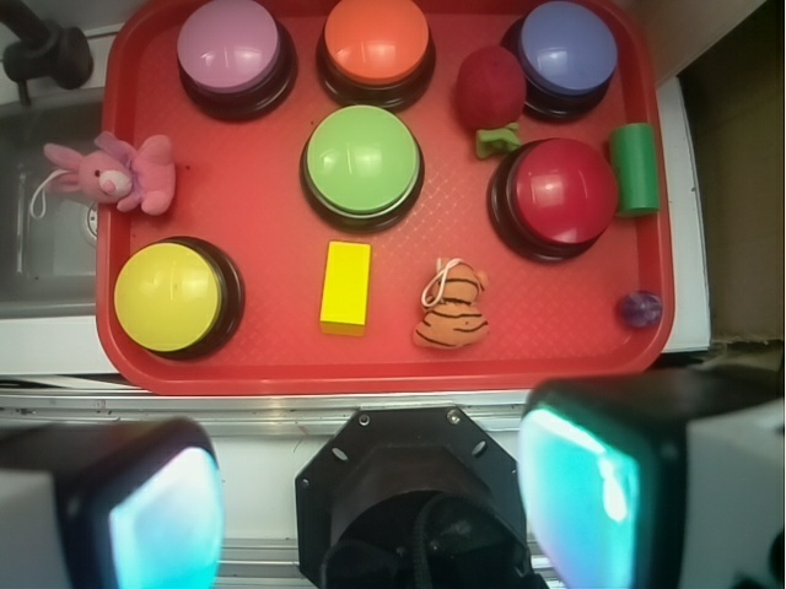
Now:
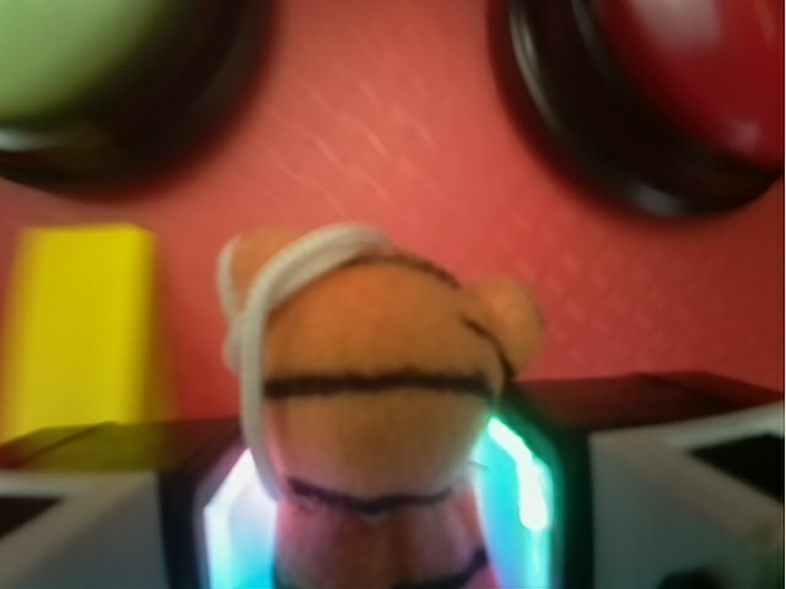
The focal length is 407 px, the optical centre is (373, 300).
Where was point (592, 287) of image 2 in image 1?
[519, 279]
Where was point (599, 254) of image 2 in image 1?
[522, 267]
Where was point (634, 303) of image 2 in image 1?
[535, 287]
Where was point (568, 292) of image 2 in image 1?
[509, 280]
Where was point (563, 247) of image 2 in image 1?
[509, 263]
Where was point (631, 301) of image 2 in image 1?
[534, 286]
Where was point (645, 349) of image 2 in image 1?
[539, 305]
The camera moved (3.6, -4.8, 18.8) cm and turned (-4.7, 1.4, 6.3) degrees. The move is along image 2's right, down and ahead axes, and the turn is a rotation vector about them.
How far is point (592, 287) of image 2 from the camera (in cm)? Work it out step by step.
Match in image 1: (519, 279)
Lens distortion: small
Corrected for the turn = (519, 279) rotated by (4.7, -1.4, -6.3) degrees = (504, 230)
Shift in x = 504 - 592 = -88 px
Pixels from centre = 504 - 373 = 131 px
Depth = (focal length * move right - pixels from centre * move ahead) / shift = (407 * 3.6 - 131 * 18.8) / (-88) = (1465.2 - 2462.8) / (-88) = -997.6 / (-88) = 11.3 cm
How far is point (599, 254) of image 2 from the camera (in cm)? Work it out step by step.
Match in image 1: (522, 267)
Lens distortion: small
Corrected for the turn = (522, 267) rotated by (4.7, -1.4, -6.3) degrees = (506, 218)
Shift in x = 506 - 599 = -93 px
Pixels from centre = 506 - 373 = 133 px
Depth = (focal length * move right - pixels from centre * move ahead) / shift = (407 * 3.6 - 133 * 18.8) / (-93) = (1465.2 - 2500.4) / (-93) = -1035.2 / (-93) = 11.1 cm
